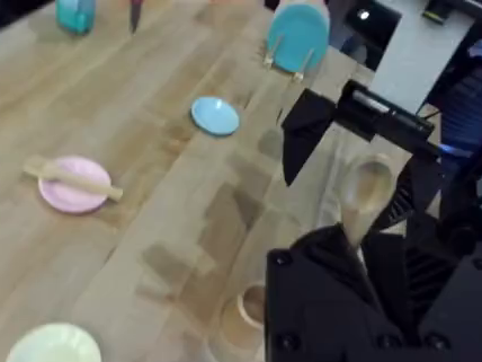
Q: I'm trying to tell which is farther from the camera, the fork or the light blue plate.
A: The light blue plate.
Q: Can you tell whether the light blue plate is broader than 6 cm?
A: Yep.
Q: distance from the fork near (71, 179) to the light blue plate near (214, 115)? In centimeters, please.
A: About 26.2 cm.
